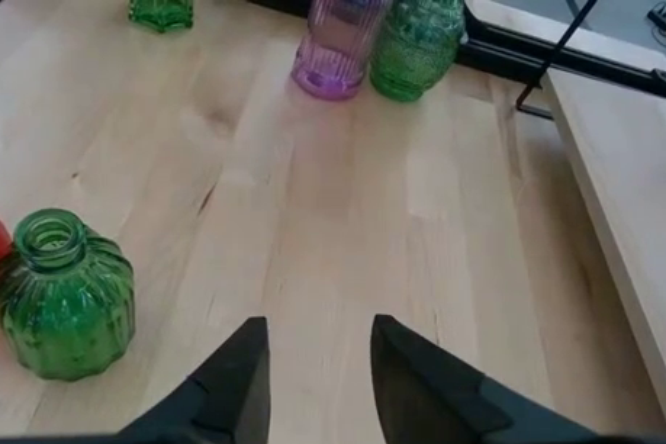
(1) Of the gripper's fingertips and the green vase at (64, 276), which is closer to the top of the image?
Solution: the green vase at (64, 276)
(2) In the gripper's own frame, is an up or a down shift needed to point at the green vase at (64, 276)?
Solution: down
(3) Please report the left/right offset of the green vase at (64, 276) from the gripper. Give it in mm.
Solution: left by 99 millimeters
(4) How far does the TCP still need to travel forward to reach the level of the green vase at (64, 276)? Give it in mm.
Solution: about 91 millimeters
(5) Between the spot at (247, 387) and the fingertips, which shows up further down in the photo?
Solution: the spot at (247, 387)
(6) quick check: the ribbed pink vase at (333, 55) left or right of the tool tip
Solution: right
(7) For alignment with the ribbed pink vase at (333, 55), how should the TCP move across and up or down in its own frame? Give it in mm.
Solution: right by 39 millimeters and up by 79 millimeters
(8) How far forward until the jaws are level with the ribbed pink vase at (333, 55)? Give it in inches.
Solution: about 13.2 inches
